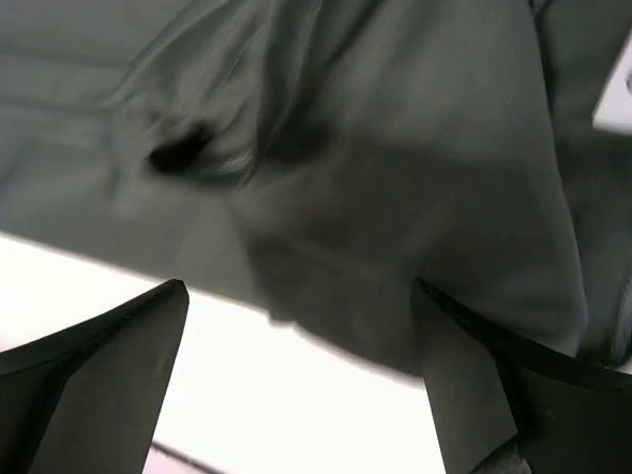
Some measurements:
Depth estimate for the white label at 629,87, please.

106 millimetres.

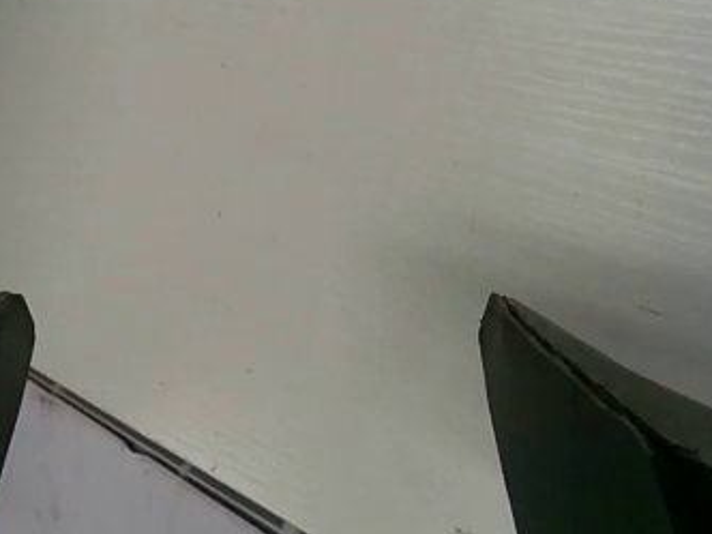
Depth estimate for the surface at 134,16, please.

337 millimetres.

